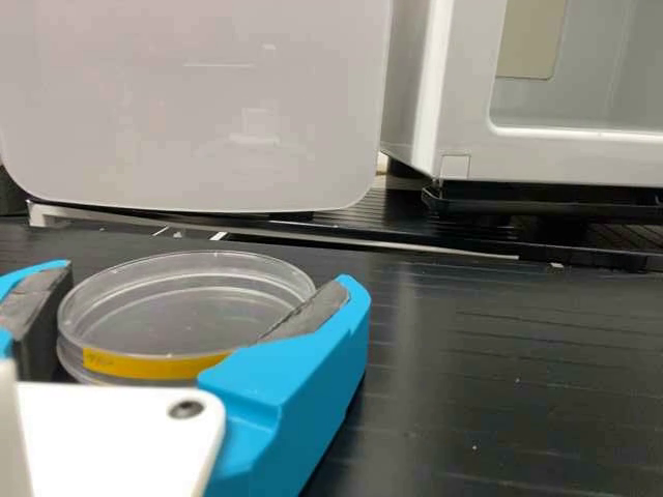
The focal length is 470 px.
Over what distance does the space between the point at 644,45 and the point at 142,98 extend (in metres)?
0.527

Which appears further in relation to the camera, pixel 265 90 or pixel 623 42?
pixel 623 42

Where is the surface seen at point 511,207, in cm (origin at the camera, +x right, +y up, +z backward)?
(14.0, 3.1, -36.4)

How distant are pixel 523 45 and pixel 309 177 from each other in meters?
0.328

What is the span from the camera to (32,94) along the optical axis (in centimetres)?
35.1

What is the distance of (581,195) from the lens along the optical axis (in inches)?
14.29

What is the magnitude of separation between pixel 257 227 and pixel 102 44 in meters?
0.175

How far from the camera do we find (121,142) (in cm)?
36.7

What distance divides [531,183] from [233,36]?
247 mm

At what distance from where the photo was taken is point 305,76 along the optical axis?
1.143 feet

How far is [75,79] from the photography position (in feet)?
1.136

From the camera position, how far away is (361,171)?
0.383 meters

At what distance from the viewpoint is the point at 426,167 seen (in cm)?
36.3

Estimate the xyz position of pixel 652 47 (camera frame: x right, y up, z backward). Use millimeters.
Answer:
(350, 219, -508)

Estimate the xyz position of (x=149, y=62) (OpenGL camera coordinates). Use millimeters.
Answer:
(-132, 135, -341)

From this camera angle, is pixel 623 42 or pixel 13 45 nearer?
pixel 13 45

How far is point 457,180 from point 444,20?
0.113 m

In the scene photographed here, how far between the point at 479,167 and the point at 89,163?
304 mm

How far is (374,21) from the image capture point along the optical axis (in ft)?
1.087

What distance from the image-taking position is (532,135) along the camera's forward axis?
347 millimetres
